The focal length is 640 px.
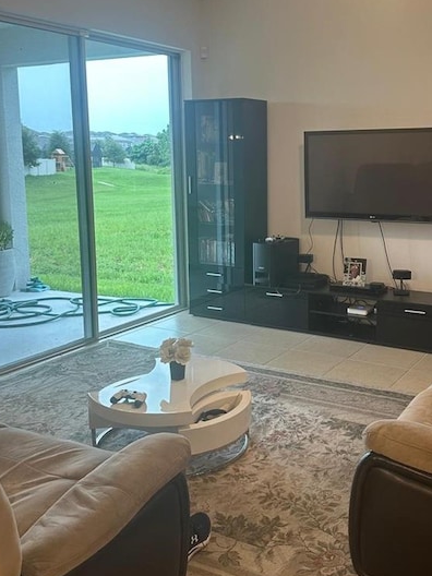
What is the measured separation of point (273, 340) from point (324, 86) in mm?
2179

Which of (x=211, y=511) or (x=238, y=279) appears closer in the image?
(x=211, y=511)

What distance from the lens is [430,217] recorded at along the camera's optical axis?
4.76m

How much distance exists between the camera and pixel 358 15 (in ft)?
16.3

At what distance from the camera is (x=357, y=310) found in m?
4.93

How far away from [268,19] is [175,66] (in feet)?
3.20

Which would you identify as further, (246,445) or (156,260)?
(156,260)

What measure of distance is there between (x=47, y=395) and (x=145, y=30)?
10.0 ft

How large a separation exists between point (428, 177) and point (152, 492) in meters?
3.63

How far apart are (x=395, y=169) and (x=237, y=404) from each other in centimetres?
259

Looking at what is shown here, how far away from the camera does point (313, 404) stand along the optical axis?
377 cm

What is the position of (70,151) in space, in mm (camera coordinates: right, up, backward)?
(-1100, 1042, -4867)

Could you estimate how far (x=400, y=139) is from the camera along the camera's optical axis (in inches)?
189

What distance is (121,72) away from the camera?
5289 millimetres

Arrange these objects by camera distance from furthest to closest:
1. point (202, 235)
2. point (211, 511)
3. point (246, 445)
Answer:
point (202, 235) → point (246, 445) → point (211, 511)

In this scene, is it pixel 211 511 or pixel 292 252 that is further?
pixel 292 252

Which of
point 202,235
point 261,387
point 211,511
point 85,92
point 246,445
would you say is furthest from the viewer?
point 202,235

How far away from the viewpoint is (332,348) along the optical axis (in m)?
4.80

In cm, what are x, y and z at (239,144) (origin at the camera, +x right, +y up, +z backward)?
(20, 125, -547)

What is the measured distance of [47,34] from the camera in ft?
15.0

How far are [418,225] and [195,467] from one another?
288cm

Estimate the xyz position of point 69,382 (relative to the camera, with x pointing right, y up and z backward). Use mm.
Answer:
(-949, -609, -4272)

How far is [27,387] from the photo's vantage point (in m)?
4.19
